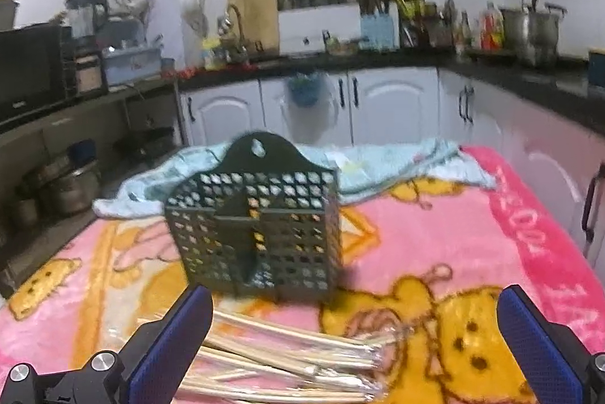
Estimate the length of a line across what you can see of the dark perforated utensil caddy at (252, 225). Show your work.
Real size ≈ 17.1 cm
Edges: (252, 133), (252, 295)
Size in pixels = 295 - 133 = 162 px
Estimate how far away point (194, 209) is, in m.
0.314
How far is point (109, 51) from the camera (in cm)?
104.8
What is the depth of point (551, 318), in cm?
28.3
